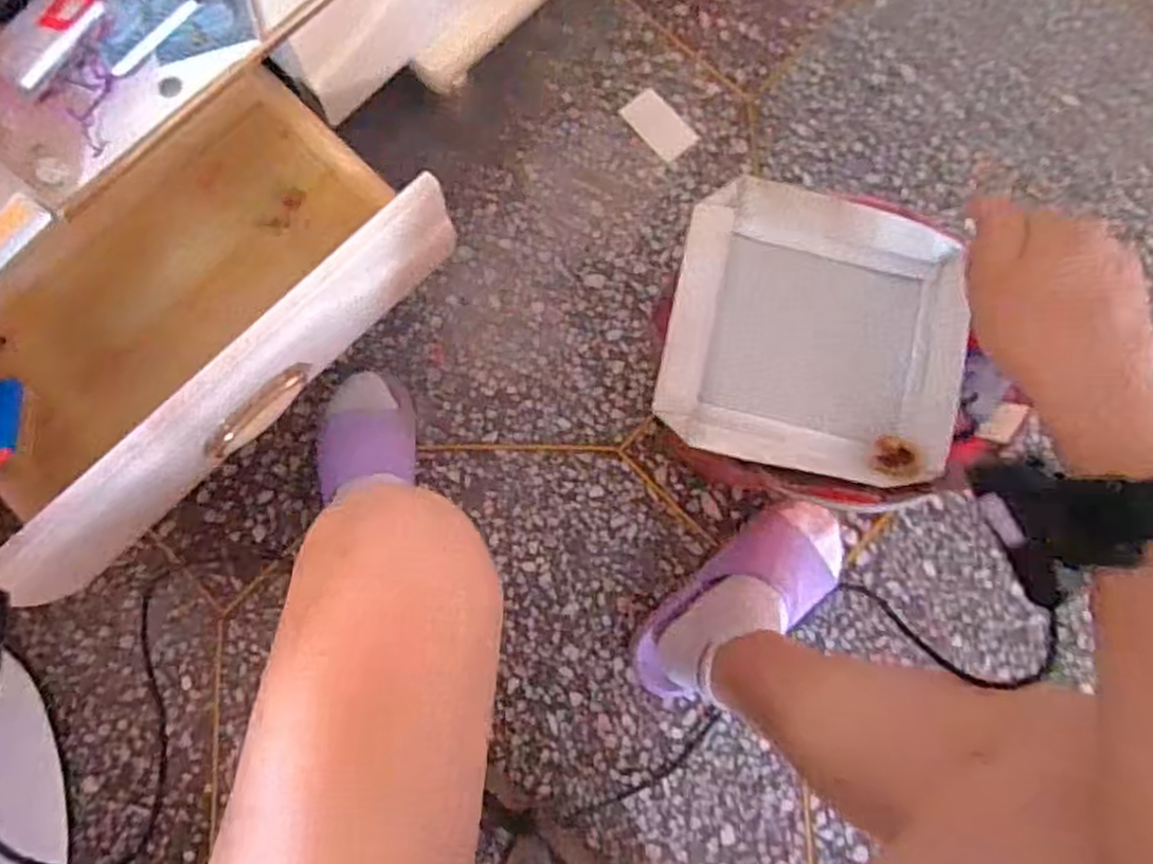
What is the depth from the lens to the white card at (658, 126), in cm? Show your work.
Edge pixels: (632, 98), (684, 154)
Actual span parallel to the image plane ~ 9.5 cm
Apparent span = sqrt((684 - 632)**2 + (154 - 98)**2) = 76 px
Focal length ~ 750 px
Depth = focal length * actual span / apparent span = 750 * 9.5 / 76 = 93.8 cm
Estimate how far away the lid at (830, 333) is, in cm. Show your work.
Edge pixels: (660, 333), (968, 333)
Actual span parallel to the image plane ~ 24.1 cm
Apparent span = 968 - 660 = 308 px
Depth = focal length * actual span / apparent span = 750 * 24.1 / 308 = 58.7 cm
